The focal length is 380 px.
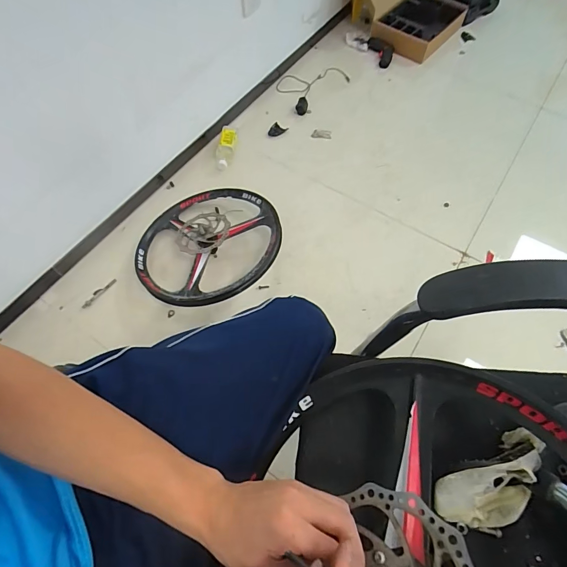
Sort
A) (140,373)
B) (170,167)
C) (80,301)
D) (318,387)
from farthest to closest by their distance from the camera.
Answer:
(170,167), (80,301), (318,387), (140,373)

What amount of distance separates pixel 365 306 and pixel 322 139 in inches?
26.13

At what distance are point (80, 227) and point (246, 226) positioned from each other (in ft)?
1.457

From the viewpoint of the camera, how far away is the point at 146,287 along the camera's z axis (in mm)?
1024

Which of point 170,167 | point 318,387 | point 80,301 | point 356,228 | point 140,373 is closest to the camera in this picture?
point 140,373

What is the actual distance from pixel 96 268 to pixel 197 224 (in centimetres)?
31.8

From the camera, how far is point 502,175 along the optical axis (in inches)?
50.47

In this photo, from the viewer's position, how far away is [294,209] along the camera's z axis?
4.057ft

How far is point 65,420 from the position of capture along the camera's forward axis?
30.6 centimetres

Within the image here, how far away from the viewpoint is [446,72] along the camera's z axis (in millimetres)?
1560

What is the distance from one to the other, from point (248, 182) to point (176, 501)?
3.630 ft

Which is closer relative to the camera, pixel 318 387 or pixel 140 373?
pixel 140 373

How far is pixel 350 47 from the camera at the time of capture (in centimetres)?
162.2

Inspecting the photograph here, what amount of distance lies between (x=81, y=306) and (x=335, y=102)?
3.913ft

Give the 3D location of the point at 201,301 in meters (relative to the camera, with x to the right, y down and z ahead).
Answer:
(-0.205, 0.046, 0.950)

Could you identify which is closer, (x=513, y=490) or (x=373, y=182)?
(x=513, y=490)

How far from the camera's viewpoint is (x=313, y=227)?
3.871 ft

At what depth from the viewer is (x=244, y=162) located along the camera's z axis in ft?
4.329

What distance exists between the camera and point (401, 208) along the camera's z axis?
122.2 cm

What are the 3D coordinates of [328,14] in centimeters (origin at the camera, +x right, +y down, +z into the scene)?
(19.7, -118.9, 168.3)

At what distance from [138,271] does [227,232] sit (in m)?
0.266

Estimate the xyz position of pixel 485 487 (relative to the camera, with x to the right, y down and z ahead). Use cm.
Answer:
(19.5, 19.6, 36.7)

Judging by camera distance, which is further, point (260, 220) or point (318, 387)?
point (260, 220)
